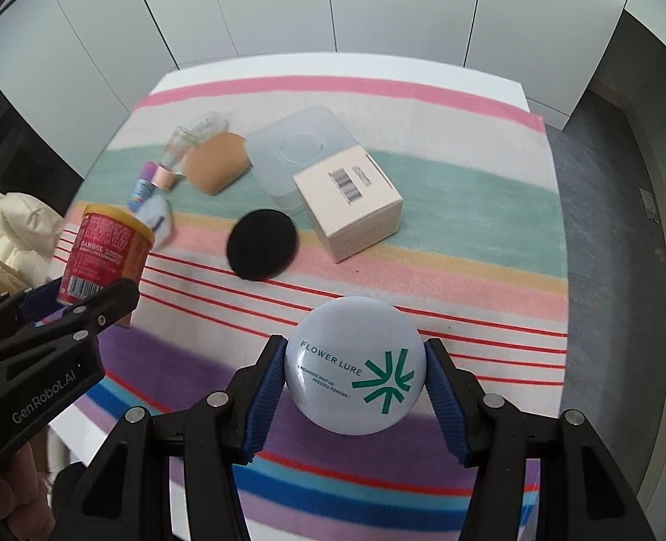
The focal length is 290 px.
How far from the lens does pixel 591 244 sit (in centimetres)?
61.4

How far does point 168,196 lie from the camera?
244 mm

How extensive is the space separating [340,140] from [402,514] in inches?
10.55

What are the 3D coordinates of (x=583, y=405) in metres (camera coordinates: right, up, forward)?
(0.643, -0.357, 0.486)

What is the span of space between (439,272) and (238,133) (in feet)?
0.744

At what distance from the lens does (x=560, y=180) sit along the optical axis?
695 mm

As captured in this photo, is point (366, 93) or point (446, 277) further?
point (366, 93)

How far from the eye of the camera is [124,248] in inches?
5.36

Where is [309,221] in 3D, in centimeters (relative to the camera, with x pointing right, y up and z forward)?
(-1.8, 3.6, 21.4)

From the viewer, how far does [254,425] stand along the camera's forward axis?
7.3 cm

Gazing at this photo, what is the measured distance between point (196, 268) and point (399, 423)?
18.4 cm

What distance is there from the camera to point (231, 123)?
266 millimetres

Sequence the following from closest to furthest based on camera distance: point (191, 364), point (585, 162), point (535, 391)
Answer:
1. point (535, 391)
2. point (191, 364)
3. point (585, 162)

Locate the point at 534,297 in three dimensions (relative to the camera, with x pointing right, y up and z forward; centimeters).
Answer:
(14.3, -2.0, 17.3)

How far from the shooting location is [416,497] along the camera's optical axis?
0.140 meters

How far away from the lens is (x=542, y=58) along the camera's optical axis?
555 mm

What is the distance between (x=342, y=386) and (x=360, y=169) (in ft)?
0.412

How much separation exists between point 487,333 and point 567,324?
71mm

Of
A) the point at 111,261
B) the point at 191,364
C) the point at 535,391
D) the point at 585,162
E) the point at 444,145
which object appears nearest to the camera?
the point at 111,261

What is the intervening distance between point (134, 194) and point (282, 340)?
0.760ft

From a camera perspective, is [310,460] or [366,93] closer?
[310,460]

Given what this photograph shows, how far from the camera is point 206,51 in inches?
38.39
